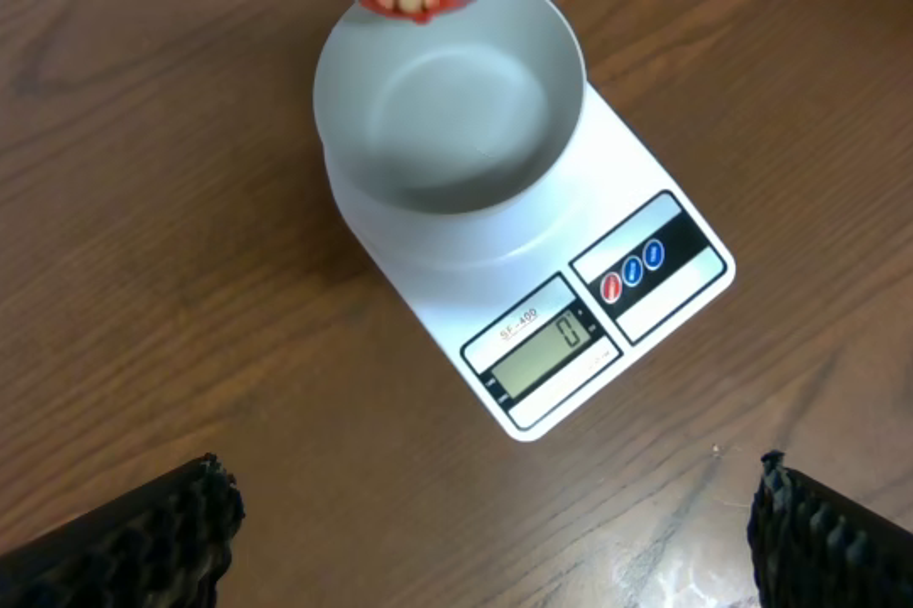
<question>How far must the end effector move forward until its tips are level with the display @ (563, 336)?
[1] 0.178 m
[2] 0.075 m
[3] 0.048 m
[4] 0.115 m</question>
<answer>[1] 0.178 m</answer>
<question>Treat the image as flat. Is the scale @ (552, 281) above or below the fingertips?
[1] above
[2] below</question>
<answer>[1] above</answer>
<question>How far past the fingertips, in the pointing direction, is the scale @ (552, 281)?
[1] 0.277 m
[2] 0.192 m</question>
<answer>[2] 0.192 m</answer>
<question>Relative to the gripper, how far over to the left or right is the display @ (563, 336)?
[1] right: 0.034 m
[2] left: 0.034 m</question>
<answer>[1] right: 0.034 m</answer>
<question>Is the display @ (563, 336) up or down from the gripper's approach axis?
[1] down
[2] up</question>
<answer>[1] down</answer>
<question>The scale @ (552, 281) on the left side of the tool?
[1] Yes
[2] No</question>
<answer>[2] No</answer>
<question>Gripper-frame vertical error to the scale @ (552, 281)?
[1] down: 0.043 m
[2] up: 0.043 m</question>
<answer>[1] down: 0.043 m</answer>
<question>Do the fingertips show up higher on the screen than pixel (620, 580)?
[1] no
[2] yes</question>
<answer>[2] yes</answer>
